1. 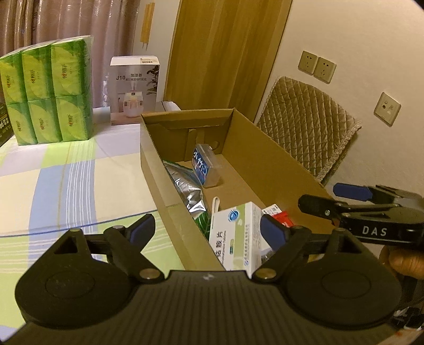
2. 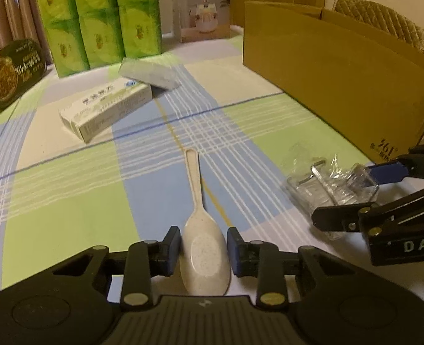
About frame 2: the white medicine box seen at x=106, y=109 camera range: 25.4 cm
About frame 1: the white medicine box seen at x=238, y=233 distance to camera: 23.8 cm
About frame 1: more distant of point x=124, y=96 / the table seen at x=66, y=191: Point x=124, y=96
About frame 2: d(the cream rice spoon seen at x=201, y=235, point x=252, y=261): 4.3 cm
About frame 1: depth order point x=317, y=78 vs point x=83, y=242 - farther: Point x=317, y=78
